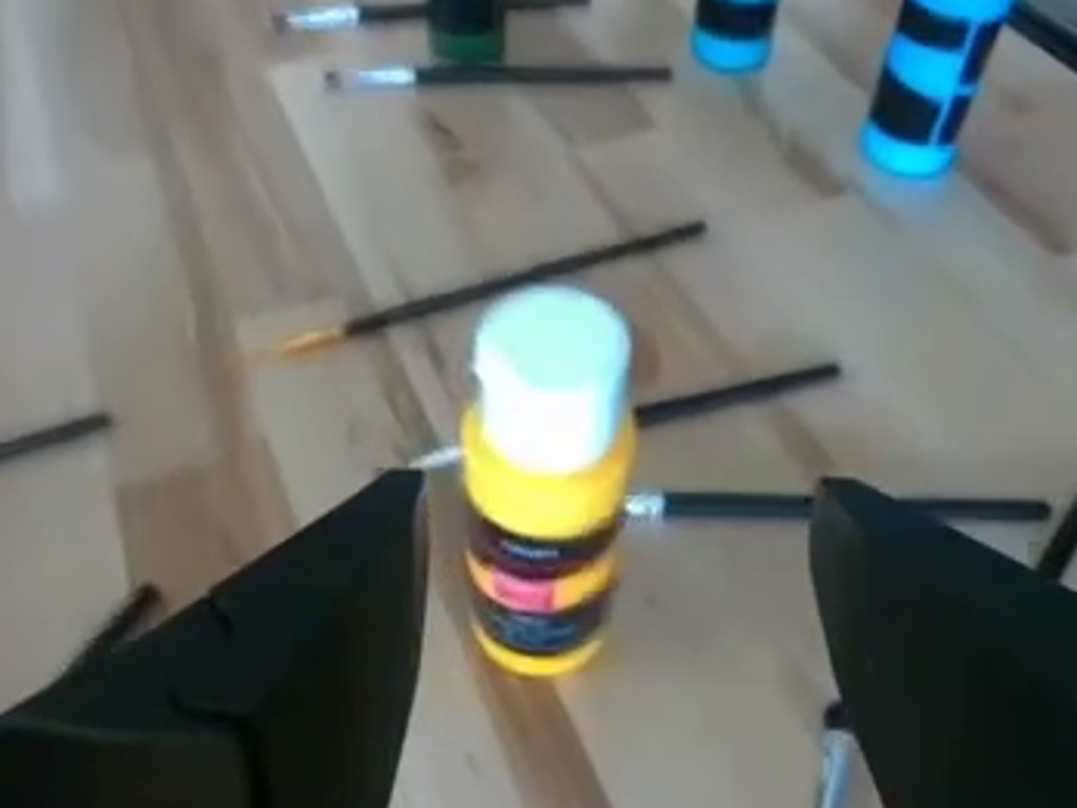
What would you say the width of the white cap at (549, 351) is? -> About 2.6 cm
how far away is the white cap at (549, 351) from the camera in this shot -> About 17.3 cm
